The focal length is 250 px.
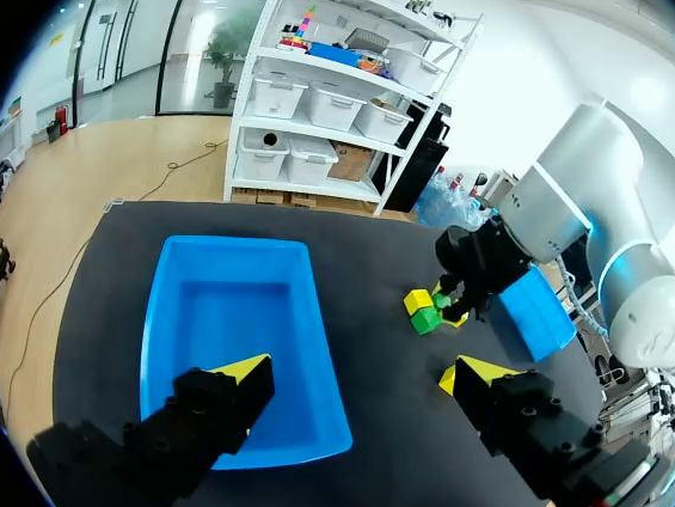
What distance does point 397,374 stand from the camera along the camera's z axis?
291 millimetres

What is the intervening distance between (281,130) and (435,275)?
4.000ft

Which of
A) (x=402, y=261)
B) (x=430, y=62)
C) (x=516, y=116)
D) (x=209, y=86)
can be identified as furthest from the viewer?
(x=209, y=86)

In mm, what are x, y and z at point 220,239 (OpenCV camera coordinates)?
(-134, -17, 266)

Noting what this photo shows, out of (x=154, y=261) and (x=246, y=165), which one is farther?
(x=246, y=165)

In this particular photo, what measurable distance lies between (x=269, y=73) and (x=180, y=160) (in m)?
0.940

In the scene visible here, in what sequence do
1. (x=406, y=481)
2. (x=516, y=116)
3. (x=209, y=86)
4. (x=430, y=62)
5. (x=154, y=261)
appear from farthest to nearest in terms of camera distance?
(x=209, y=86)
(x=516, y=116)
(x=430, y=62)
(x=154, y=261)
(x=406, y=481)

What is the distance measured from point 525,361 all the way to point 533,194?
0.375m

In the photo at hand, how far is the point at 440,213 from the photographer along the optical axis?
6.056 feet

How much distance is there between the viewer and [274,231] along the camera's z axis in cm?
40.0

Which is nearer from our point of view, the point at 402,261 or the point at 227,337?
the point at 227,337

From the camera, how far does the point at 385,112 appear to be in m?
1.308

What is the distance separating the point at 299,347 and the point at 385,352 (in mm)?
116

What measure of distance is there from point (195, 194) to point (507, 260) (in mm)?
1667

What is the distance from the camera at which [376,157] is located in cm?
187.1

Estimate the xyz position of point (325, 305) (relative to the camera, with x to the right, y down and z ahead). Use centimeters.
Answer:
(-1.7, 7.0, 33.4)

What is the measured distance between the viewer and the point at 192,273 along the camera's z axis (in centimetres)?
28.1

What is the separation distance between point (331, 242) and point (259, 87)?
1138 millimetres

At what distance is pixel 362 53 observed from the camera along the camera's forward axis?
112.4 cm

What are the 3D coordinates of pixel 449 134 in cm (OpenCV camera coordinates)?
(97.4, -108.6, 191.4)

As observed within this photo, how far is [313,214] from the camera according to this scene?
1.519 feet

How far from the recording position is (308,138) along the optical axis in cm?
154.2
